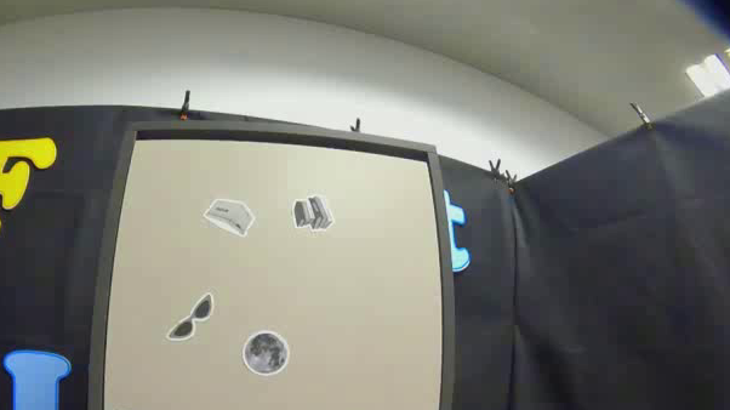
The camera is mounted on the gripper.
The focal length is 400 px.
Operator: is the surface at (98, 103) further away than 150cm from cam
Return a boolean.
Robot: False
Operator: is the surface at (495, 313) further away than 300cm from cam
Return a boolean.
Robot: False
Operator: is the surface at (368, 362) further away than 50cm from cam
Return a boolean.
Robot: False
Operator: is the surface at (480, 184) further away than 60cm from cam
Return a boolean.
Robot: True
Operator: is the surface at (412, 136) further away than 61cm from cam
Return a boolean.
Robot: True
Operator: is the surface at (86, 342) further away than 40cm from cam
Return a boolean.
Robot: True
